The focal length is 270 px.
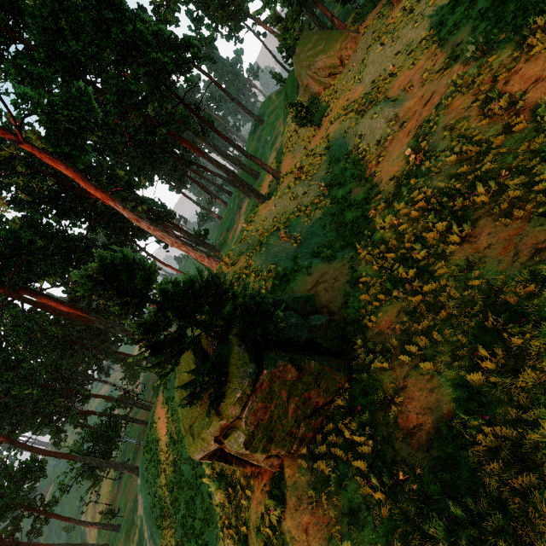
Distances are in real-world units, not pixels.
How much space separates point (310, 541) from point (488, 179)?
9.30 meters

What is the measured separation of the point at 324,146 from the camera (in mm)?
18500

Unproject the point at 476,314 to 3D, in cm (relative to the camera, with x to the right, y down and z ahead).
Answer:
(419, 85, 562)

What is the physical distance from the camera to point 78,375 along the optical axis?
7031 cm

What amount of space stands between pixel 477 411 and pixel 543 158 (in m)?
5.99

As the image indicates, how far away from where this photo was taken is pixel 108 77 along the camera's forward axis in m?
18.1

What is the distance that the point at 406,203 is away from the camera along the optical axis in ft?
29.3

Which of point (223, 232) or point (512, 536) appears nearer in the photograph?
point (512, 536)

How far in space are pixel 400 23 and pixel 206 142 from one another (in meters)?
34.6

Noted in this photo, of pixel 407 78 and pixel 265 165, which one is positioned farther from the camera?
pixel 265 165

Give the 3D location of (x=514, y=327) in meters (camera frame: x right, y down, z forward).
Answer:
(4.20, 0.94, 4.74)

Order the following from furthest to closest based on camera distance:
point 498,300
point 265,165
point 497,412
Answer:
point 265,165
point 498,300
point 497,412

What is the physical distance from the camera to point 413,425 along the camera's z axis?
18.0 ft

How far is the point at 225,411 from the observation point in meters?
5.45

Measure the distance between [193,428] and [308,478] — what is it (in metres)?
2.82

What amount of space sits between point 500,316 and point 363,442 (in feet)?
12.2

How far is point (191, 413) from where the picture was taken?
22.0ft

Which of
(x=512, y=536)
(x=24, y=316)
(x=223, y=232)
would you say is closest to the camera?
(x=512, y=536)

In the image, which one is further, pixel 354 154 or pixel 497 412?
pixel 354 154

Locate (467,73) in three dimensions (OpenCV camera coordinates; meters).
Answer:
(6.81, -6.95, 9.53)

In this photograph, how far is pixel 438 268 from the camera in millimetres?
6941

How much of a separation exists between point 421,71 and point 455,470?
17503 millimetres

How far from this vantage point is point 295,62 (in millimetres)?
24797
